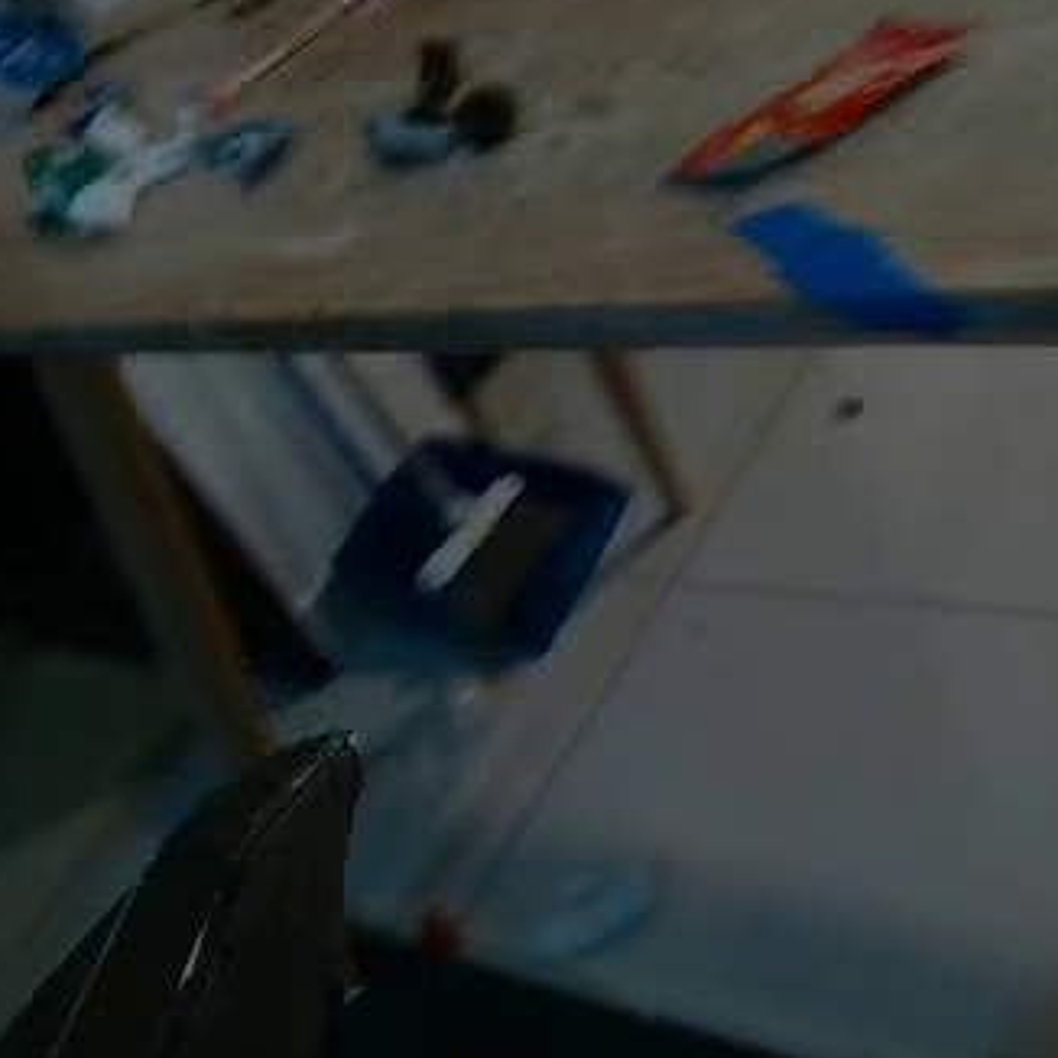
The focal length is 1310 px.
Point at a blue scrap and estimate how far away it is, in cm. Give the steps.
Position in the image: (845, 270)
Opposite edges: (824, 314), (878, 241)
Apparent size = √((878 - 824)² + (314 - 241)²) = 91 px
True size ≈ 2.0 cm
Distance = focal length × true size / apparent size = 1310 × 2.0 / 91 = 28.8 cm
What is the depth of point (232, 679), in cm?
88.8
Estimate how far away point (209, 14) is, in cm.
75.9
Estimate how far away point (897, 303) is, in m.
0.274
